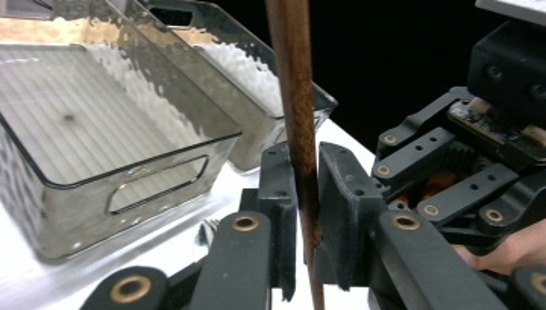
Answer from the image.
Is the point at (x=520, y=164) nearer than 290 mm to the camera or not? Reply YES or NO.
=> YES.
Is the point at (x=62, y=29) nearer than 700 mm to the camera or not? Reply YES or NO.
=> YES.
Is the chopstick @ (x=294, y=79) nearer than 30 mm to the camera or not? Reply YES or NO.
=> NO.
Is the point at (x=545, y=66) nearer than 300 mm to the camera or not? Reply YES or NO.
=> YES.
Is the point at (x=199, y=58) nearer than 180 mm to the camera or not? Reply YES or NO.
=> NO.
